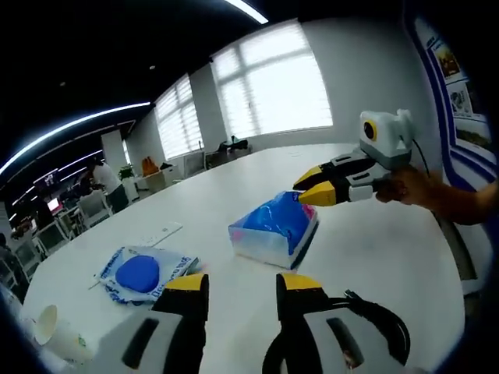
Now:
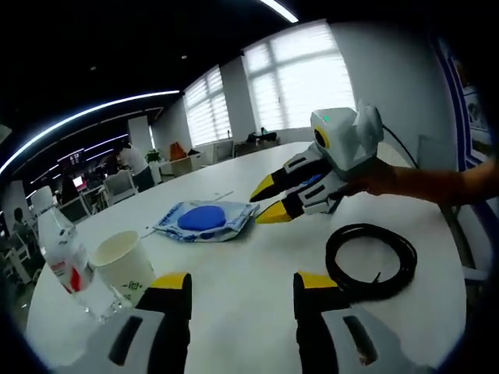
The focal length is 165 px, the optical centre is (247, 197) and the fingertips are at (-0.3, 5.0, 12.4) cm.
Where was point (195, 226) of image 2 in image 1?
[130, 284]
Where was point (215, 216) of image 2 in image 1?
[149, 271]
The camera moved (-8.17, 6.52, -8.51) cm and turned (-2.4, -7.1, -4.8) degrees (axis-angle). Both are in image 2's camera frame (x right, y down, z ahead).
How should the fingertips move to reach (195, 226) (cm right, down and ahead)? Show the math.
Match in image 1: (130, 284)
Lens distortion: too large to triangulate
Depth ~ 30.8 cm
Right of the camera ~ -10.1 cm
Down from the camera ~ 5.6 cm
From the fingertips = (right, down, depth) - fingertips = (-10.1, 5.6, 30.8) - (-0.3, 5.0, 12.4) = (-9.8, 0.6, 18.4) cm
Is that point where the fingertips would close? no
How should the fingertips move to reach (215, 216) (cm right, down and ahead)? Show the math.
Match in image 1: (149, 271)
Lens distortion: too large to triangulate
Depth ~ 32.5 cm
Right of the camera = (x - centre x) * depth / focal length = (215 - 247) * 32.5 / 165 = -6.3 cm
Down from the camera = (y - centre y) * depth / focal length = (216 - 197) * 32.5 / 165 = 3.7 cm
From the fingertips = (right, down, depth) - fingertips = (-6.3, 3.7, 32.5) - (-0.3, 5.0, 12.4) = (-6.0, -1.3, 20.1) cm
Is that point where the fingertips would close? no
